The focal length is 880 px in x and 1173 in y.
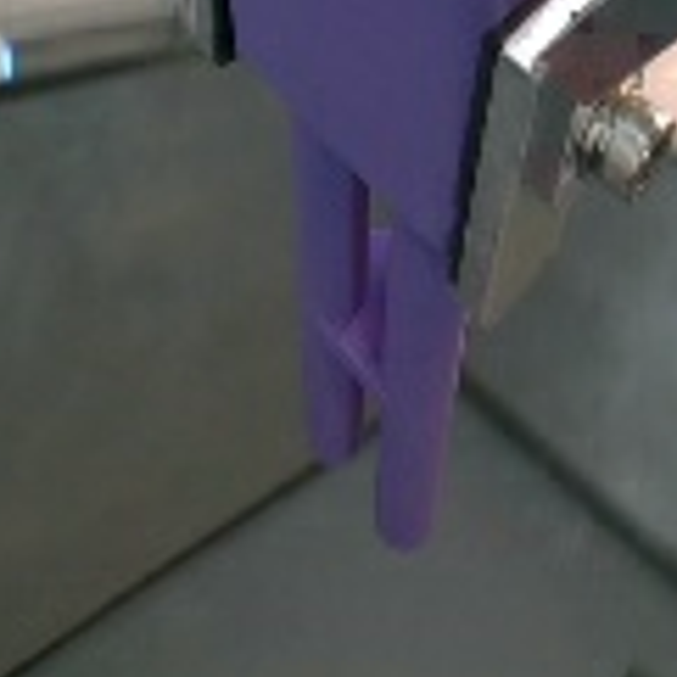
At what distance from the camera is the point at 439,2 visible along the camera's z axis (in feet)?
0.39

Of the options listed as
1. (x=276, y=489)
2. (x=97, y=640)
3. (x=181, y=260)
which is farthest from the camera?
(x=276, y=489)

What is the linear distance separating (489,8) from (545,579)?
484 mm

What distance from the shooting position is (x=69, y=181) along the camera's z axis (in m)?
0.47

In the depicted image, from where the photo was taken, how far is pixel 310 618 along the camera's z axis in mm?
498

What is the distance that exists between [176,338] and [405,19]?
397 millimetres

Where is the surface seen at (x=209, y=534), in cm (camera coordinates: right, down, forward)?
(-7.5, 8.5, 51.0)

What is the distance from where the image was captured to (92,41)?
969 millimetres

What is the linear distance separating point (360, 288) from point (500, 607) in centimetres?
38.4

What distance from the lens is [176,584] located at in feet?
1.61

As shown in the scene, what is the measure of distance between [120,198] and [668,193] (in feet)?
1.33

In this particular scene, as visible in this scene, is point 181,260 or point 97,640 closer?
point 97,640

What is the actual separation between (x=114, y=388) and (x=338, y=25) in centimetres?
36.7

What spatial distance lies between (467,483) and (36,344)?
30.0 centimetres

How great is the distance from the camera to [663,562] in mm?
594

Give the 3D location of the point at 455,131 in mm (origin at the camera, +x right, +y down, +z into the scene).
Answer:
(17, -23, 127)

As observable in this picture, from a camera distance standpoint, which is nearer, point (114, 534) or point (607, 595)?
point (114, 534)

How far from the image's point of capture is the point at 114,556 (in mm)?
466

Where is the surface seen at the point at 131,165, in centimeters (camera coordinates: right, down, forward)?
(-11.9, -7.5, 49.7)

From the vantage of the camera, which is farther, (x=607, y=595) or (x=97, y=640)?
(x=607, y=595)

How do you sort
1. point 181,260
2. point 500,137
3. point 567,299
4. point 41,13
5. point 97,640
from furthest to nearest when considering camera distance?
point 41,13, point 567,299, point 181,260, point 97,640, point 500,137

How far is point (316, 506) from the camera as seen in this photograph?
1.825 feet

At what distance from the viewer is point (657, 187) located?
66.0 centimetres
